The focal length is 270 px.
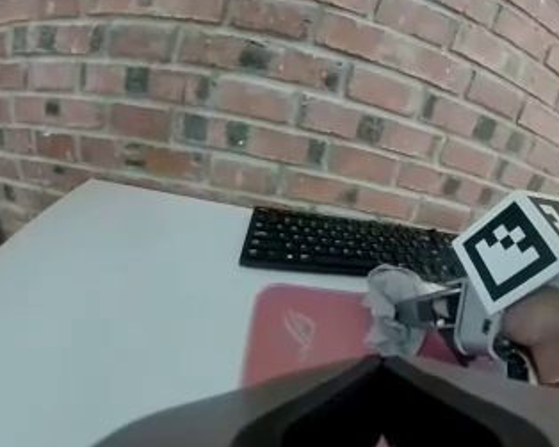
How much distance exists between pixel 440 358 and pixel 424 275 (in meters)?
0.126

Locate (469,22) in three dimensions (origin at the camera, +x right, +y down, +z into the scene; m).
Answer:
(0.247, -0.306, 0.269)

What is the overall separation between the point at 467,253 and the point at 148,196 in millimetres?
454

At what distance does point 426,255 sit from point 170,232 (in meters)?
0.366

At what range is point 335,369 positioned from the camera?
9.4 centimetres

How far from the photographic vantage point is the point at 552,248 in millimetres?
98

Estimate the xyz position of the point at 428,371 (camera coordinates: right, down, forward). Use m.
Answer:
(0.050, 0.055, 0.079)

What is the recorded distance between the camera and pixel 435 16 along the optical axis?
0.279 metres

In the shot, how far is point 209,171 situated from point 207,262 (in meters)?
0.171

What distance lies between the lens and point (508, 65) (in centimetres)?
28.2

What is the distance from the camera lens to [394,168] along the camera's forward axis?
0.404m

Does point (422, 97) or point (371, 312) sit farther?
point (422, 97)

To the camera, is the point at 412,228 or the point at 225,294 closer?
the point at 225,294

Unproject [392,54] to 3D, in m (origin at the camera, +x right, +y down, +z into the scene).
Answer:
(0.142, -0.244, 0.320)

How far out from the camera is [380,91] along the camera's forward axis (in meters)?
0.349

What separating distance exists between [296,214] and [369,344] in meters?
0.224

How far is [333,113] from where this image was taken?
376 mm

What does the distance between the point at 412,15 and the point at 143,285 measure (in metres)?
0.472

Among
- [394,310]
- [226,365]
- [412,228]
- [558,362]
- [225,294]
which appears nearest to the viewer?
[558,362]

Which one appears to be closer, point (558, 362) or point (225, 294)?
point (558, 362)

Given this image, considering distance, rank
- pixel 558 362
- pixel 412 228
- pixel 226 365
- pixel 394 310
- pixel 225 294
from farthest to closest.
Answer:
pixel 412 228
pixel 225 294
pixel 394 310
pixel 226 365
pixel 558 362

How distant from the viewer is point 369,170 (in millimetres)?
412

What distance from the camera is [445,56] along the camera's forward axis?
30.3cm
